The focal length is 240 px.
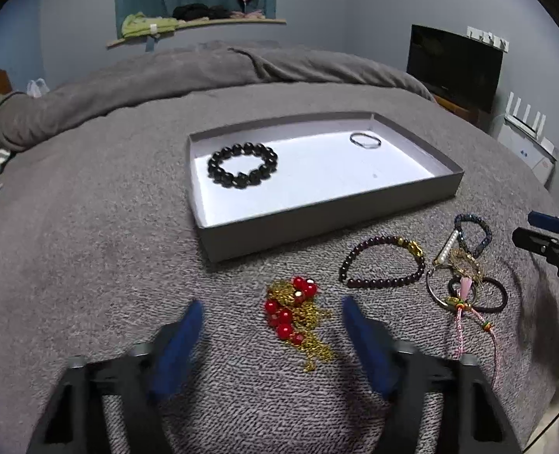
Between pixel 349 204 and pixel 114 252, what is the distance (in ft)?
0.671

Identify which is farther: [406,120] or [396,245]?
[406,120]

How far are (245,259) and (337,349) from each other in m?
0.092

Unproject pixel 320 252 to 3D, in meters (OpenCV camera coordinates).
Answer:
(0.031, 0.019, 0.181)

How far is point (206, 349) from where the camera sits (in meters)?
0.123

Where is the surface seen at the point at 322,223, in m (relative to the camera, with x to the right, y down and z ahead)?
(0.032, -0.003, 0.179)

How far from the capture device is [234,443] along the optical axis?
8.0 centimetres

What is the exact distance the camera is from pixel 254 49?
621 millimetres

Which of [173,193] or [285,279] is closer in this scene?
[285,279]

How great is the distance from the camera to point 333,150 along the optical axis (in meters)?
0.302

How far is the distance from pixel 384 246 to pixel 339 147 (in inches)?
7.01

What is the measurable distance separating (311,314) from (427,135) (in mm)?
447

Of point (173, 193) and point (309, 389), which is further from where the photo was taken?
point (173, 193)

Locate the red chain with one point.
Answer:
(296,317)

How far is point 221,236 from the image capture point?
0.502 feet

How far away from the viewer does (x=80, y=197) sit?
23.5 centimetres

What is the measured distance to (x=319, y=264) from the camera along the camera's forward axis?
0.173m

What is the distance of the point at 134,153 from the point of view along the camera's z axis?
1.021ft

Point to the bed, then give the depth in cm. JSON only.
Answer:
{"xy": [79, 236], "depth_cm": 18.8}
